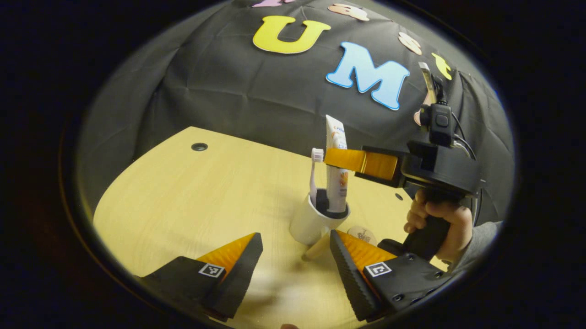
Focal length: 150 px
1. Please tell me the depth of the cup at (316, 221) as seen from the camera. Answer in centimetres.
21.6 centimetres.
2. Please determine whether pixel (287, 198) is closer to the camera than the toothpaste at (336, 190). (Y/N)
N
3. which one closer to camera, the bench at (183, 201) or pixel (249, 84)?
That's the bench at (183, 201).
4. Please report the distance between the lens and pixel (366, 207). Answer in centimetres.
41.3 centimetres.
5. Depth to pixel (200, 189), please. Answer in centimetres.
Looks like 27.7 centimetres.
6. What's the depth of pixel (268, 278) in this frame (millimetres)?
Approximately 166 millimetres.
